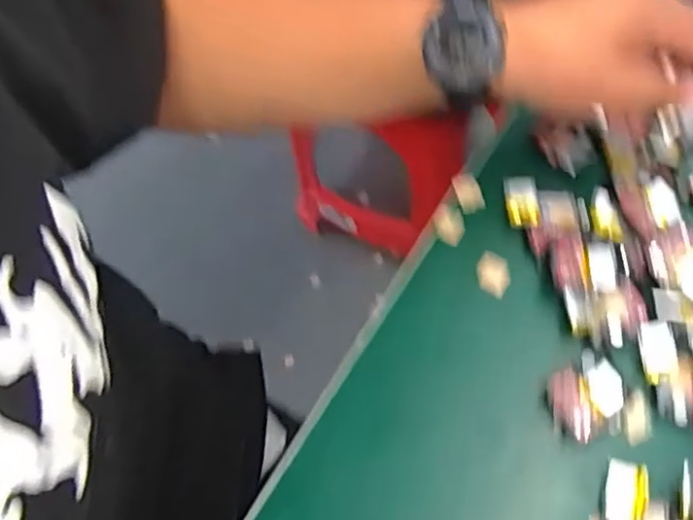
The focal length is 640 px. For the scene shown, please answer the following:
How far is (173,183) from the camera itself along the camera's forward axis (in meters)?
1.27

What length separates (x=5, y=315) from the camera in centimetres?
23.6

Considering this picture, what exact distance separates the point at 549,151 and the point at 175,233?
3.184 feet

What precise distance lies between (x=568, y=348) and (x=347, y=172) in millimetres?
966

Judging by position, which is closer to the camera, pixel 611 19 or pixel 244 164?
pixel 611 19

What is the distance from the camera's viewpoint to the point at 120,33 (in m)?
0.31

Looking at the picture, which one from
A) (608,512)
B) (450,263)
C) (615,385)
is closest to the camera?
(608,512)

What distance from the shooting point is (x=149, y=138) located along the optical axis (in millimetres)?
1276

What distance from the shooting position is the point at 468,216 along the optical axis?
15.91 inches

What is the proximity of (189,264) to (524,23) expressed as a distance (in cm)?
101.3

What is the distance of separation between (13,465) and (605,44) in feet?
1.03

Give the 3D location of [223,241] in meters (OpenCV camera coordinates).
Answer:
(-0.215, -0.033, 1.267)

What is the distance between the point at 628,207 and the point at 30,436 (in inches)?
12.42

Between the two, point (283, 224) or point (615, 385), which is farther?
point (283, 224)

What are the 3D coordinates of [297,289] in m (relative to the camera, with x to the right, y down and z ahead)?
(-0.081, 0.055, 1.238)

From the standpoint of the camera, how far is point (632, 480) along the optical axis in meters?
0.29

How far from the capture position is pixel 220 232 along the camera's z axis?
1.27 metres

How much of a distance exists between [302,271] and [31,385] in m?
1.00

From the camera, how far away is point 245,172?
126.9 cm

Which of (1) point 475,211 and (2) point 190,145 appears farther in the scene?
(2) point 190,145

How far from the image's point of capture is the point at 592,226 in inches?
14.57

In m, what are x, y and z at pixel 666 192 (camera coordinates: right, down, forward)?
(0.198, -0.042, 0.366)

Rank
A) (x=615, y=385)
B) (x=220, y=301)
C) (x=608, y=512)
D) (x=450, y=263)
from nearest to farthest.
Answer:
(x=608, y=512), (x=615, y=385), (x=450, y=263), (x=220, y=301)
